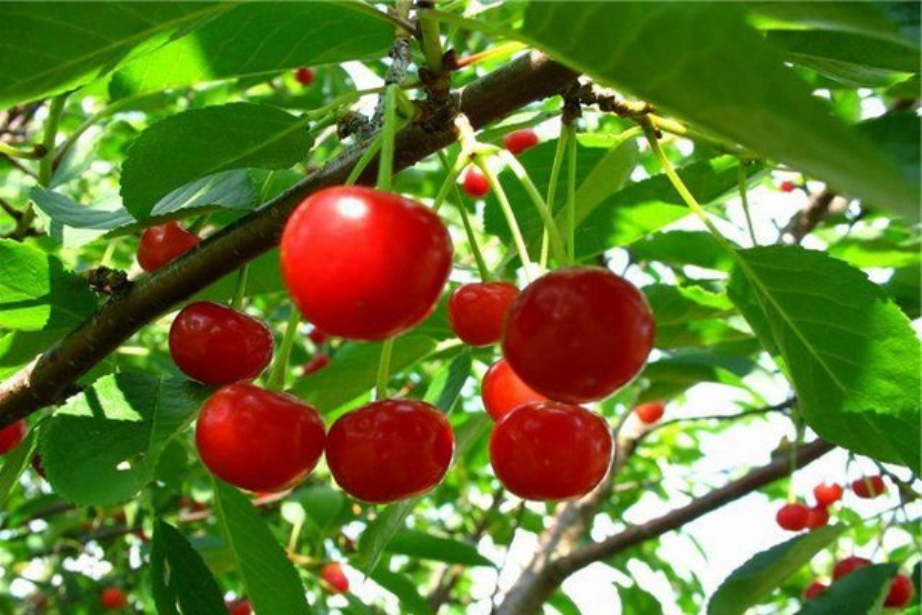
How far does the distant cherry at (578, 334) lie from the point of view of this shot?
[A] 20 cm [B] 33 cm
[A] 20 cm
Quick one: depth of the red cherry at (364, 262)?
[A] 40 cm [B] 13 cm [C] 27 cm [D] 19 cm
[D] 19 cm
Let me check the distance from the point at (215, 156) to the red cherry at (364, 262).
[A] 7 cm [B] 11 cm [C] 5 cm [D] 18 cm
[A] 7 cm
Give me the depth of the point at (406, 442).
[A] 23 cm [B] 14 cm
[A] 23 cm
